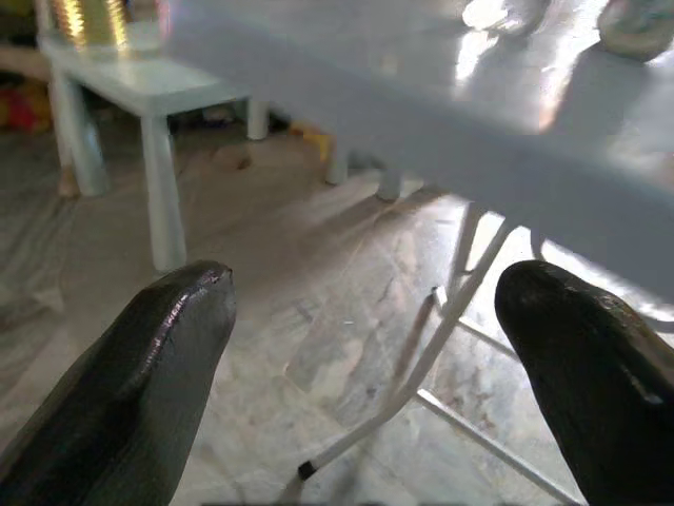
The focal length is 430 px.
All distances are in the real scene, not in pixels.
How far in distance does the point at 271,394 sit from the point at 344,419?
6.29 inches

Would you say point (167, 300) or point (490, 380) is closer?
point (167, 300)

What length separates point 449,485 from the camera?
80.3 cm

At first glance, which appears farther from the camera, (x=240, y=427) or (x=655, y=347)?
(x=240, y=427)

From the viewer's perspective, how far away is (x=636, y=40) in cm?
31.9

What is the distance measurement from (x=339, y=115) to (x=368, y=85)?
0.022 m

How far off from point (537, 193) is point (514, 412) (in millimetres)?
894

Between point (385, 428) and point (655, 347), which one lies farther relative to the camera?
point (385, 428)

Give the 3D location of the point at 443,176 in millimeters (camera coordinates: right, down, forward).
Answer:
(48, -35, 196)

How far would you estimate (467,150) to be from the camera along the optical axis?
7.32 inches

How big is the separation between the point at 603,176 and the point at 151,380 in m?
0.166

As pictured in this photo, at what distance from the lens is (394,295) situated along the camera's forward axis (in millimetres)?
1123

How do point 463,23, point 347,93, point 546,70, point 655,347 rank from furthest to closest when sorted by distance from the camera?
1. point 463,23
2. point 546,70
3. point 347,93
4. point 655,347

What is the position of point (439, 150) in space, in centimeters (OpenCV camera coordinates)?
(4.5, -4.6, 19.3)

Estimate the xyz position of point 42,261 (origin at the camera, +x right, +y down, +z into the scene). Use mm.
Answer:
(-752, 25, 1081)

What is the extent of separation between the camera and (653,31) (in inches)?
12.34

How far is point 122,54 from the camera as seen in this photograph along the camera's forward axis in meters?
1.005

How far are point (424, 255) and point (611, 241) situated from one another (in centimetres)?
110.1

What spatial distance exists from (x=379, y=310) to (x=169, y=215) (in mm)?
561

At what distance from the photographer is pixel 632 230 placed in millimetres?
159

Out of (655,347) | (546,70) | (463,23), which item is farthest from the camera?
(463,23)

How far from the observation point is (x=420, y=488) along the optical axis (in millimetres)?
795

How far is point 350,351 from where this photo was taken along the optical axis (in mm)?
985
